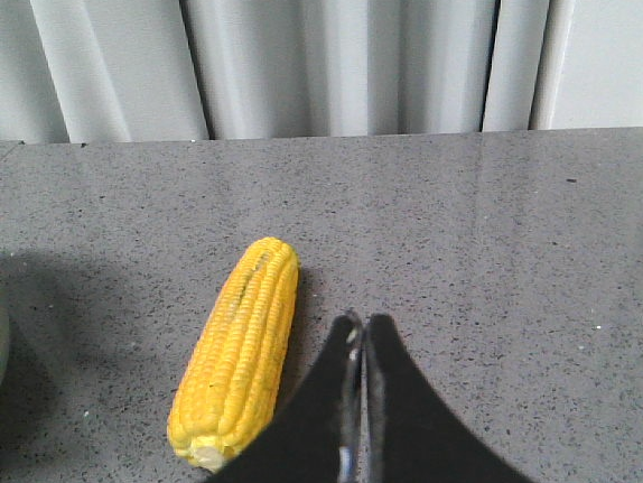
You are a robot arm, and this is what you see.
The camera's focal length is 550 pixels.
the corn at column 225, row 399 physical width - 4.7 centimetres
